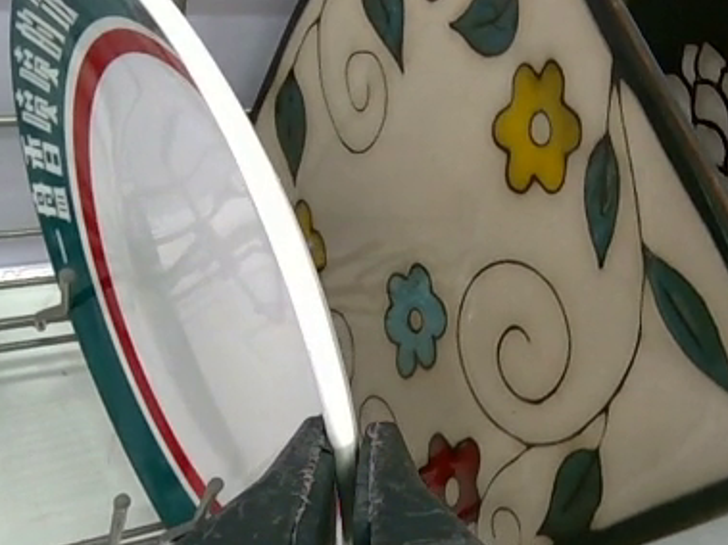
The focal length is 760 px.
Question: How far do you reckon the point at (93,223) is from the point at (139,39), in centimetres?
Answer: 7.2 centimetres.

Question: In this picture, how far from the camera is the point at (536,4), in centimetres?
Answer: 19.0 centimetres.

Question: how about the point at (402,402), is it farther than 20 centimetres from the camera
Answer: Yes.

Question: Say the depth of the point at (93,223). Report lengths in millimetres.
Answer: 228 millimetres.

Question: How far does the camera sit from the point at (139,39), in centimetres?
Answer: 17.4 centimetres.

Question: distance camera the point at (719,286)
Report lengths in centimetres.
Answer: 14.6 centimetres.

